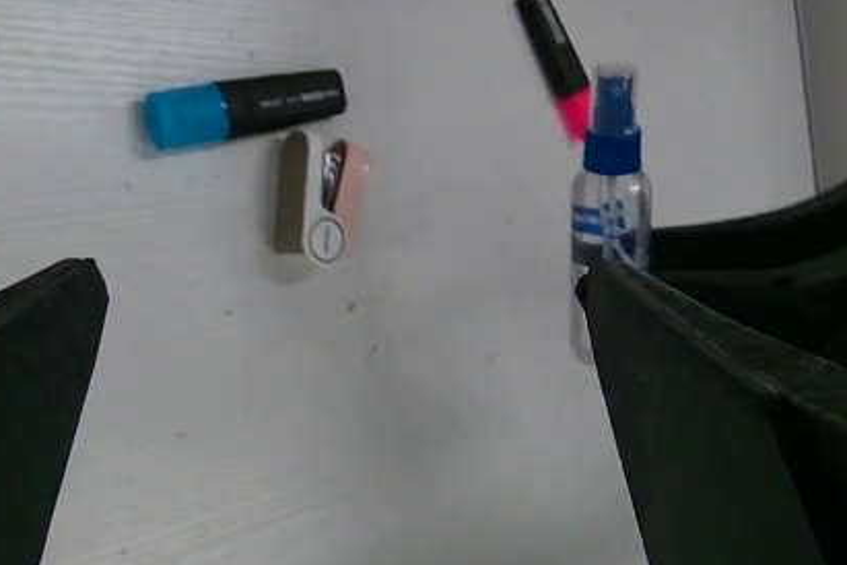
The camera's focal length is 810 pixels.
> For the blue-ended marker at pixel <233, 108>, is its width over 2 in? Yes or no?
no
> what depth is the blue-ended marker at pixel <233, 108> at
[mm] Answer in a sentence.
In this image, the depth of the blue-ended marker at pixel <233, 108> is roughly 361 mm.
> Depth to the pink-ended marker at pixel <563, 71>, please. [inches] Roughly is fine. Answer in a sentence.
The pink-ended marker at pixel <563, 71> sits 20 in from the camera.
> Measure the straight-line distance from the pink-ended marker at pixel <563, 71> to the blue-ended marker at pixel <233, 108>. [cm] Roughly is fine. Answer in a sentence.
The estimated distance from the blue-ended marker at pixel <233, 108> to the pink-ended marker at pixel <563, 71> is 25 cm.
